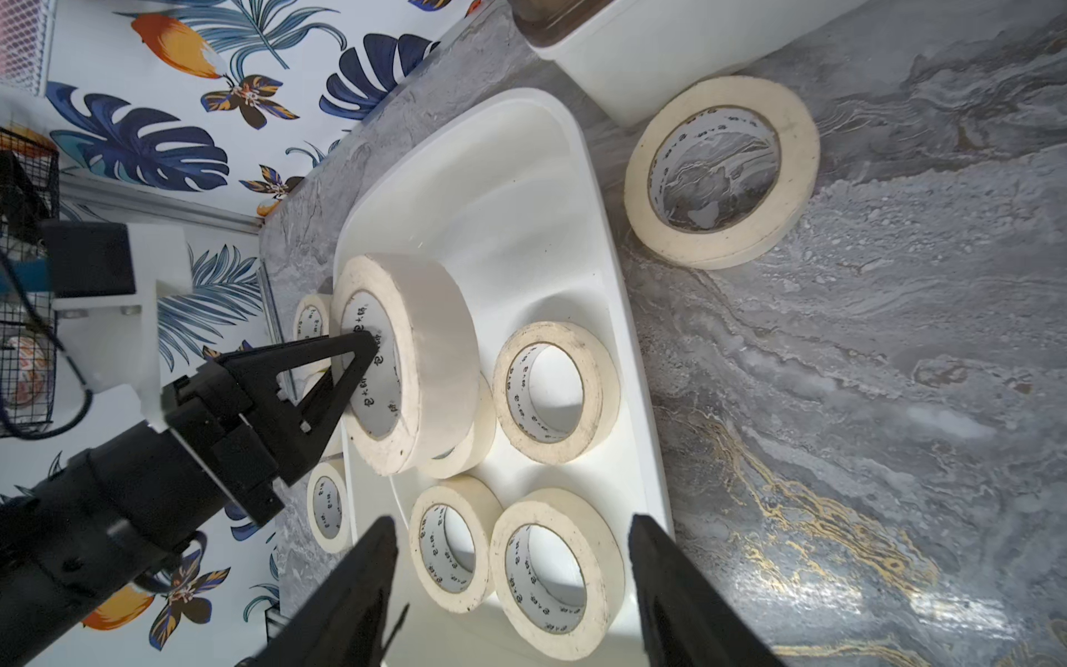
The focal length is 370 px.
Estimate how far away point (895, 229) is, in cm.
22.4
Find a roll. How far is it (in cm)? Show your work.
Position in the image: (735, 126)
Endpoints: (644, 133), (802, 211)
Size in pixels = √((802 − 644)² + (211 − 133)²) = 176 px
Actual size ≈ 11.8 cm
Depth = focal length × actual size ÷ size in pixels = 370 × 11.8 ÷ 176 = 24.8 cm
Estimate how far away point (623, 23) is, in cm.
21.1
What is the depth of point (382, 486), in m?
0.428
